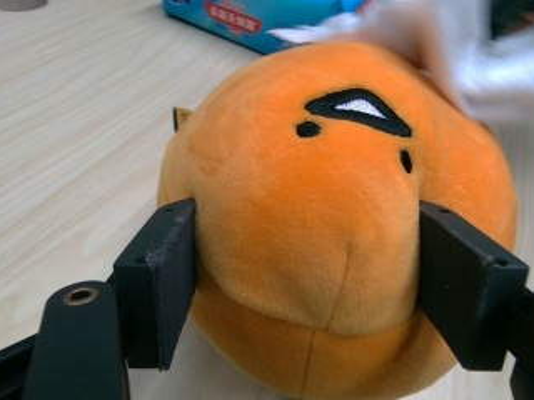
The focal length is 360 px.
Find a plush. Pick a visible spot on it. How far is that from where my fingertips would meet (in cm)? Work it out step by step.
Where the fingertips would meet: pixel (299, 224), depth ≈ 11.4 cm
Plush: pixel (326, 139), depth ≈ 8.0 cm
Forward = object depth − fingertip depth = 8.0 − 11.4 = -3.4 cm
Right of the fingertips ≈ 0.3 cm
Down from the fingertips ≈ -2.1 cm
Total distance = √(forward² + right² + down²) = √((-3.4)² + 0.3² + (-2.1)²) = 4.0 cm
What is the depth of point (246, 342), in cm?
8.3
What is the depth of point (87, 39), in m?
0.312
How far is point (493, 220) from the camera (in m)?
0.094
